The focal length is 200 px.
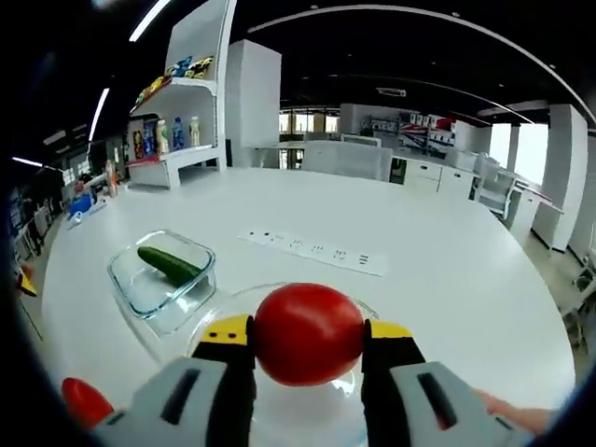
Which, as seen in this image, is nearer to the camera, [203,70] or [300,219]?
[300,219]

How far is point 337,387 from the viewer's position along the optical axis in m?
0.134

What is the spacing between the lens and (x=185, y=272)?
241mm

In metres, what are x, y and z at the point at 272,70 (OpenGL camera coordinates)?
(-0.485, 2.633, -2.619)

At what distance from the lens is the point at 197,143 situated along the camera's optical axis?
937mm

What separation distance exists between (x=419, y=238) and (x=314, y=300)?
382 mm

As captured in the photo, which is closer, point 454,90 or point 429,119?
point 454,90

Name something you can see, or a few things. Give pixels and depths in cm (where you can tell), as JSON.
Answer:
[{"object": "round glass bowl", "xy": [366, 307]}, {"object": "tomato", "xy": [309, 335], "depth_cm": 7.9}, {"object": "cucumber", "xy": [170, 264], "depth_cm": 25.0}]

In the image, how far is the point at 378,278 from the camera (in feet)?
0.901

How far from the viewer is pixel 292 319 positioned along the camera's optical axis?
0.084 m

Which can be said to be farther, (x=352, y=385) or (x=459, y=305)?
(x=459, y=305)

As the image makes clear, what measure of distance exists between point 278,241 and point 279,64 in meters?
3.735

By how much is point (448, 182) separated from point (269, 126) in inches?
108.66

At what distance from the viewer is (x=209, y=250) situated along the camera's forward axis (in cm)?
25.0

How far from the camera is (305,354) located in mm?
76

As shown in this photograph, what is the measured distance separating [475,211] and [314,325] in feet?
2.610

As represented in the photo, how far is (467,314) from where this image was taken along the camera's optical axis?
0.178m

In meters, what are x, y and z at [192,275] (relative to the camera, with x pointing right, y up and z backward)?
(-0.146, -0.071, -0.237)
